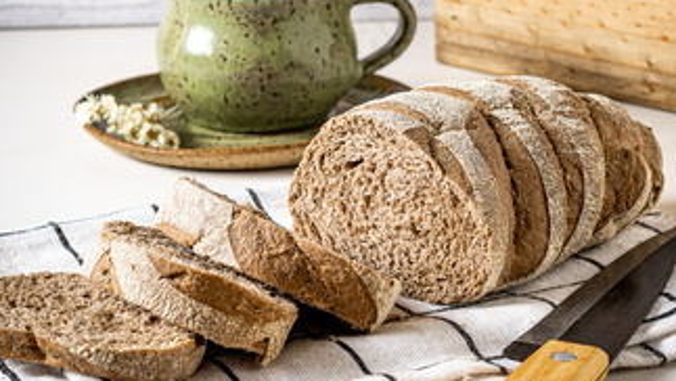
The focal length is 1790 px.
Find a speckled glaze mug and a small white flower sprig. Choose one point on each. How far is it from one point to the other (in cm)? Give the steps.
Speckled glaze mug: at (266, 42), depth ~ 86.5 cm
Small white flower sprig: at (128, 120), depth ~ 88.5 cm
Difference across the image ~ 7.8 cm
Depth difference = 88.5 - 86.5 = 2.0 cm
Distance = sqrt(difference across the image**2 + depth difference**2) = sqrt(7.8**2 + 2.0**2) = 8.1 cm
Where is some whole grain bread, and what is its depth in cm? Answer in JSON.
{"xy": [474, 183], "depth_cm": 72.3}
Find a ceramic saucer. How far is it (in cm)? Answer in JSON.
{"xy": [222, 141], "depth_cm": 88.7}
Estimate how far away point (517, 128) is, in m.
0.752
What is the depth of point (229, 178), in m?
0.867
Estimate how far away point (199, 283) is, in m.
0.678
